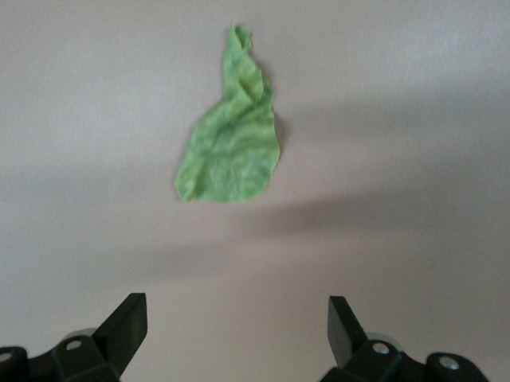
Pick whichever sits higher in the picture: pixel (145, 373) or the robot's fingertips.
the robot's fingertips
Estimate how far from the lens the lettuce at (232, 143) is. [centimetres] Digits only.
26
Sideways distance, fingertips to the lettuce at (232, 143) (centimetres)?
left by 1
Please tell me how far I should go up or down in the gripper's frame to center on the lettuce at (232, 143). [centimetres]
up by 10
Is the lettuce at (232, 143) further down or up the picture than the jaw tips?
up
